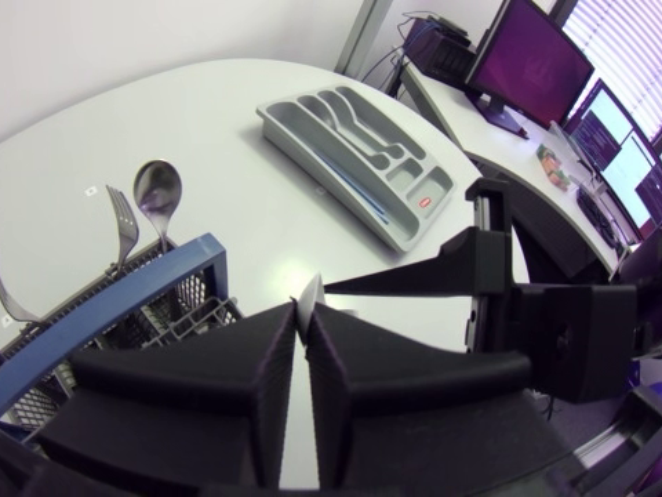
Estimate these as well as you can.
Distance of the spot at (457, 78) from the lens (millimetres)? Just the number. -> 1146
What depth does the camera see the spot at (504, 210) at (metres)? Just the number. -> 0.147
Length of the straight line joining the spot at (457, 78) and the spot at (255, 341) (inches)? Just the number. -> 56.8
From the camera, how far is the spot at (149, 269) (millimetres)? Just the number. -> 142
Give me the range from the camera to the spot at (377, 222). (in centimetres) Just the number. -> 47.8
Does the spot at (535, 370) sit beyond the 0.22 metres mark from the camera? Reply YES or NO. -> NO
